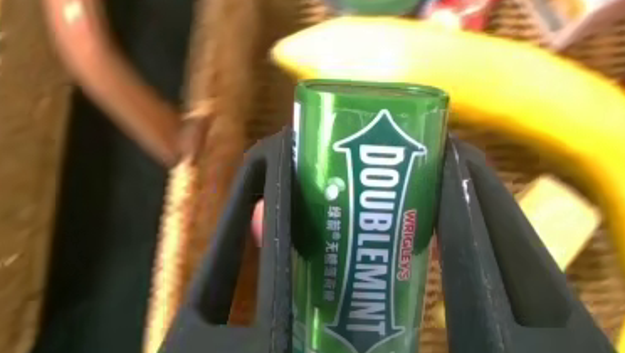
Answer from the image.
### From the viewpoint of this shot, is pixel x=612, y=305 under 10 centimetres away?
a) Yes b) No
b

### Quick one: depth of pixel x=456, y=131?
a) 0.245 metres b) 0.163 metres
a

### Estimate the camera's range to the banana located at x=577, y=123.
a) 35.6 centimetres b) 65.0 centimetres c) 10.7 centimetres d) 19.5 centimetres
d

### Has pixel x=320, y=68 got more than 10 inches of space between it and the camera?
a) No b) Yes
a

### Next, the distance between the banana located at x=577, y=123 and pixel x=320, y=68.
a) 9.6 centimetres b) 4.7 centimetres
a

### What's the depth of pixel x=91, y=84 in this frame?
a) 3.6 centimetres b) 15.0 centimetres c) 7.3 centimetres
b

